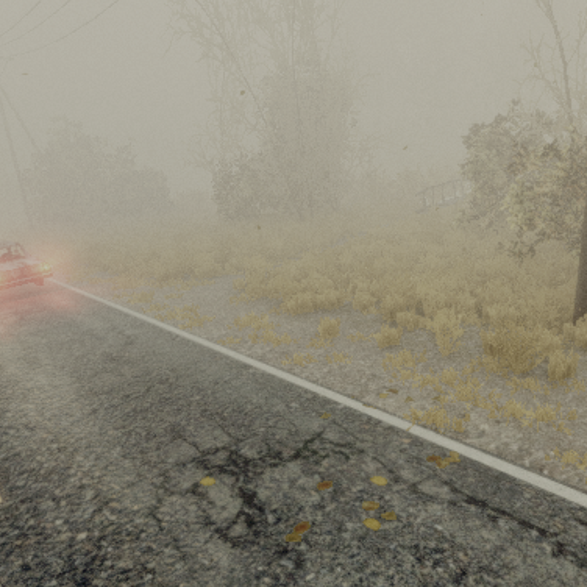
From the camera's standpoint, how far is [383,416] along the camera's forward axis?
18.0 feet

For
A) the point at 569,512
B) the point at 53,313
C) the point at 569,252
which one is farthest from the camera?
the point at 53,313

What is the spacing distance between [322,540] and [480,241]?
469 inches

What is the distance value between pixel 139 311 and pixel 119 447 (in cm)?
684

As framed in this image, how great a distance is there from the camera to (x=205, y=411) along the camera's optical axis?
241 inches

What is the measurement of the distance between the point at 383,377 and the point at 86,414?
12.9 feet

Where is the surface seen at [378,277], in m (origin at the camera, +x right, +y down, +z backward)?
(1.98, -0.33, -11.47)

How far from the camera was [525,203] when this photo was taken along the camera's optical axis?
988cm

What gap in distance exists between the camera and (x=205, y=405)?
247 inches

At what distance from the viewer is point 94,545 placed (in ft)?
13.1

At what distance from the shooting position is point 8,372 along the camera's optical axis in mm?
8460

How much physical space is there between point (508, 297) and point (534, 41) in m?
34.9

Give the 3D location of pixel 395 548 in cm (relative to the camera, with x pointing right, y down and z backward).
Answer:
(76, 189, -350)

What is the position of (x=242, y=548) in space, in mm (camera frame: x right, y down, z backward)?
(-385, 1970, -3702)

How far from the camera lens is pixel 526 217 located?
32.7ft

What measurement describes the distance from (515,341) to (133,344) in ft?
21.1

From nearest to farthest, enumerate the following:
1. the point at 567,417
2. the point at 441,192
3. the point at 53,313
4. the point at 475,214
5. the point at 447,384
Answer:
the point at 567,417
the point at 447,384
the point at 53,313
the point at 475,214
the point at 441,192

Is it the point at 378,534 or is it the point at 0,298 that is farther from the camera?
the point at 0,298

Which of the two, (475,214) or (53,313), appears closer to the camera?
(53,313)

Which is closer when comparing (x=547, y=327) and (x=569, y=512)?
(x=569, y=512)
